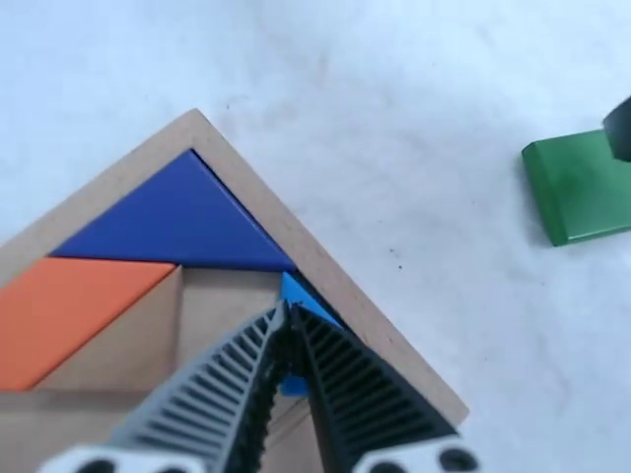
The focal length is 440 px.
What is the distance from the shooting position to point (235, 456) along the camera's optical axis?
0.079m

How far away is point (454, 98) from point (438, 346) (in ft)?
0.274

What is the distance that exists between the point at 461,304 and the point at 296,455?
66 mm

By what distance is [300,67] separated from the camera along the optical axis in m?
0.149

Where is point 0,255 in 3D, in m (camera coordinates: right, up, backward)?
(-0.083, -0.005, -0.118)

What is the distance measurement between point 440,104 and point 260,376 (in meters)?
0.108

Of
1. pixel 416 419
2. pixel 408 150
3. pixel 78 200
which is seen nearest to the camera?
pixel 416 419

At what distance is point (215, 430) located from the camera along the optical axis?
83 mm

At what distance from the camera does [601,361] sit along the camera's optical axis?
0.140m

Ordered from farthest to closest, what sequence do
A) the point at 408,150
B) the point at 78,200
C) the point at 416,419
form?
1. the point at 408,150
2. the point at 78,200
3. the point at 416,419

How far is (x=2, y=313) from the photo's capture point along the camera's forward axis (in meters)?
0.114

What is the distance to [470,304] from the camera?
0.455 ft

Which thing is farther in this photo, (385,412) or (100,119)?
(100,119)

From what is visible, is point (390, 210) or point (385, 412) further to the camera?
point (390, 210)

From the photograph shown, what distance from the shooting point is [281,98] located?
0.478ft

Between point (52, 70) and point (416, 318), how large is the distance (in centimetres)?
13.6

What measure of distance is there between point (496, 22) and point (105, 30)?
0.442ft

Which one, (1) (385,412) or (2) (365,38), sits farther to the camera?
(2) (365,38)

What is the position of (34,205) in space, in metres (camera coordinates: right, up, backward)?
(-0.082, 0.009, -0.130)

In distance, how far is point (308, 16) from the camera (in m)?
0.153

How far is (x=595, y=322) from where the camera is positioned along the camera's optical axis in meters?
0.142

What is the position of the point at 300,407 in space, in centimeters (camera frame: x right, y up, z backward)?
(-0.4, -4.8, -12.5)

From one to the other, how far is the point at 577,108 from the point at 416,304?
0.093 metres
